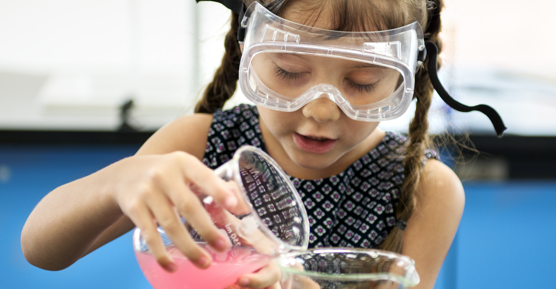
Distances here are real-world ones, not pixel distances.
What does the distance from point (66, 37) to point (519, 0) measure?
1.52 m

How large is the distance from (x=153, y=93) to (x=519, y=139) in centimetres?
117

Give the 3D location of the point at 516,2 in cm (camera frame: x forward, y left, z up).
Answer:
(247, -80, 48)

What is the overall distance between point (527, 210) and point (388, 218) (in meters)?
0.90

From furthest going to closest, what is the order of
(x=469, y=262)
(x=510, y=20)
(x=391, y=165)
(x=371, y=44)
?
(x=510, y=20) > (x=469, y=262) > (x=391, y=165) > (x=371, y=44)

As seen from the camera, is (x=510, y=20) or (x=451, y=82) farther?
(x=510, y=20)

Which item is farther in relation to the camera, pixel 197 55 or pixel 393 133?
pixel 197 55

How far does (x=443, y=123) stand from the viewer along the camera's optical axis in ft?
5.43

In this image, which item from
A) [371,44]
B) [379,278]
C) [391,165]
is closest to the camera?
[379,278]

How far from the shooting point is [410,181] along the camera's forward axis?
1.29 m

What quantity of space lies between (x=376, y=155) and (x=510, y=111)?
1049mm

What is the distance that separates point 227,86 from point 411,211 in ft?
1.40

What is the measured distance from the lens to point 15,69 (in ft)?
8.25

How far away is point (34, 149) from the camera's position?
2.08m

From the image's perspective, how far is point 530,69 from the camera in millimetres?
2479

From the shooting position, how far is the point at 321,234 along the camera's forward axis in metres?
1.31

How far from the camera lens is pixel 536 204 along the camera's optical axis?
81.2 inches

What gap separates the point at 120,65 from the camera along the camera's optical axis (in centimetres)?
253

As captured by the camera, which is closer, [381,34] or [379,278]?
[379,278]

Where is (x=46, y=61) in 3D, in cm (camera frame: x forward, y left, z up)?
(252, 77, 28)

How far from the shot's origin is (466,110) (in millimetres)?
1094

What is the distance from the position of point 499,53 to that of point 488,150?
0.58 meters

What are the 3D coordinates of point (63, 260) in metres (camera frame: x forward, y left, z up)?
(1.10, 0.31, -0.17)
